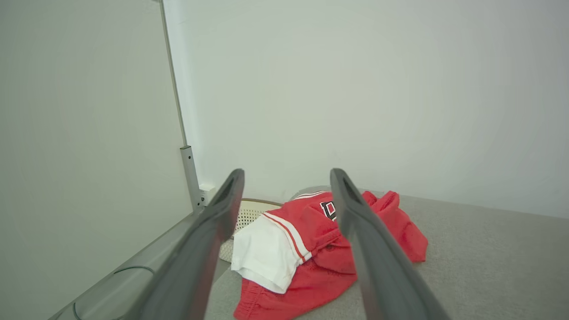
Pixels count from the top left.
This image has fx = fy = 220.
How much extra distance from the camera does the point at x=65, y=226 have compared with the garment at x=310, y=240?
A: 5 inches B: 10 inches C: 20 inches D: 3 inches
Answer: B
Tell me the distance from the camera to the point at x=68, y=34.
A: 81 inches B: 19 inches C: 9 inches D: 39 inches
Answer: B
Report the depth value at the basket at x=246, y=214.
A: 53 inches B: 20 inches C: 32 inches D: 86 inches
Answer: C
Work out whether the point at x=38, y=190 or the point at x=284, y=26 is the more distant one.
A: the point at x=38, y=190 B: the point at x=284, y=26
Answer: B
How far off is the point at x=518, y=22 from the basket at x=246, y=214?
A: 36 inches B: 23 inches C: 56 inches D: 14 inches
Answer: A
